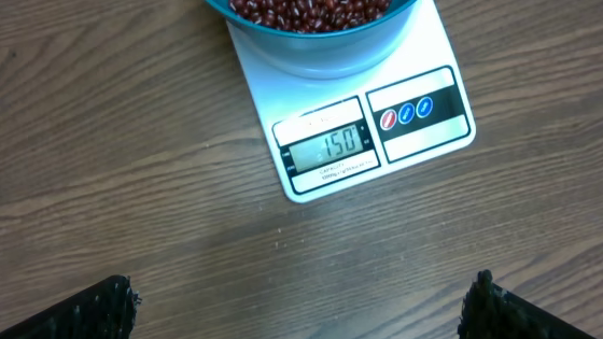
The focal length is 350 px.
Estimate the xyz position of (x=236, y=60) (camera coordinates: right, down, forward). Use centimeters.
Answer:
(-5.2, -8.7, 28.2)

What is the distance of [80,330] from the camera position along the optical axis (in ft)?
0.241

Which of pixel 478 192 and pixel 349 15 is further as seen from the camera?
pixel 478 192

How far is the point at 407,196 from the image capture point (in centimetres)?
27.4

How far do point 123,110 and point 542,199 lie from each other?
341 mm

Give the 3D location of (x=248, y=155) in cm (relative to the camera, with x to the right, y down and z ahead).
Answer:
(-4.2, -1.1, 27.7)

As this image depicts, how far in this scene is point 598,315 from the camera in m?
0.267

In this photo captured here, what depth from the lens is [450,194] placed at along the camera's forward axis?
10.79 inches

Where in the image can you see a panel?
(417, 110)

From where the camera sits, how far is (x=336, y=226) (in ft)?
0.896

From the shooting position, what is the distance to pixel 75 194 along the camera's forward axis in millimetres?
276

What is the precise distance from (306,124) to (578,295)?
0.252 meters

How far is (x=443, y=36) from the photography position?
0.260 meters

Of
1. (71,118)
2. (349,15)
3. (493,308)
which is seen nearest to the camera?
(493,308)

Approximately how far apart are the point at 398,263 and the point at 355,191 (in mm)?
65

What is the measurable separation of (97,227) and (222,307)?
4.59 inches

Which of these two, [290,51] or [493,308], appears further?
[290,51]

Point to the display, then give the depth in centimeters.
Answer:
[331,146], 25.9 centimeters

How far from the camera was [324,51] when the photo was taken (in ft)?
0.745
